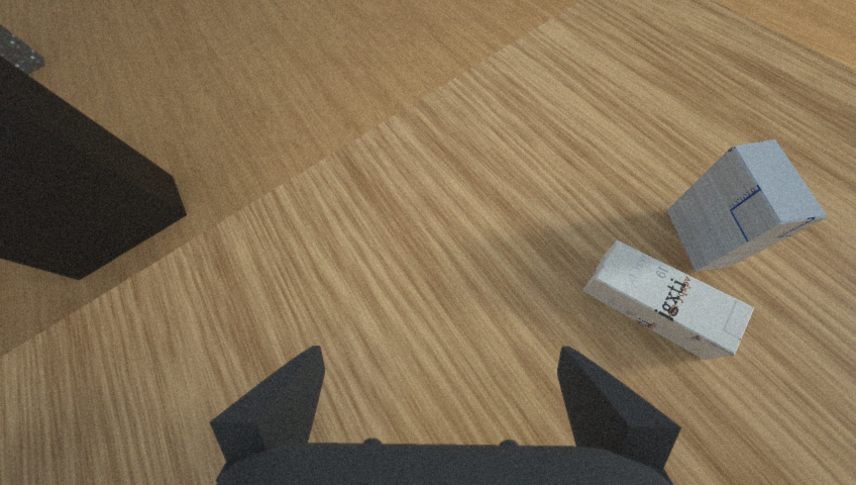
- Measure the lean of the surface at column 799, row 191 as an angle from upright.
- approximately 90 degrees
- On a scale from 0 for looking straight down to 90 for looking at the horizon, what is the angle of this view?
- approximately 25 degrees
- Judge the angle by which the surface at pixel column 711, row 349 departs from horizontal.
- approximately 89 degrees
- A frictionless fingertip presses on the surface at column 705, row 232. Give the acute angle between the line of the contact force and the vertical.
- approximately 90 degrees
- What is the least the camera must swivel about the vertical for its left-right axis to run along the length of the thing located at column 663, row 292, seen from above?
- approximately 36 degrees
